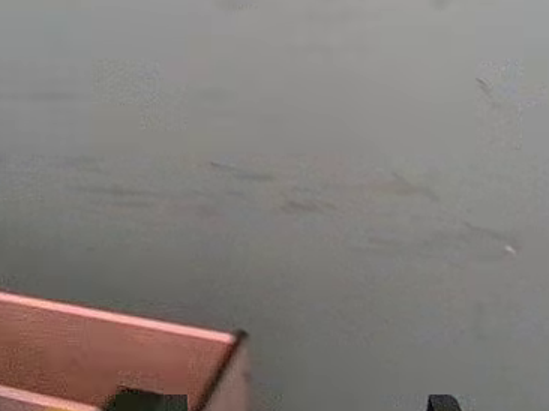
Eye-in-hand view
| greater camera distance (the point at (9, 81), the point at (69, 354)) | point at (9, 81) |
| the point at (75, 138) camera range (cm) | 37.1 |
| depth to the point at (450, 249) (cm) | 33.8 |
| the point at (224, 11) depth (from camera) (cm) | 31.9 |
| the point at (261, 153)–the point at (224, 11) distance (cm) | 8.1 |
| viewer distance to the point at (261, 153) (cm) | 34.5 |
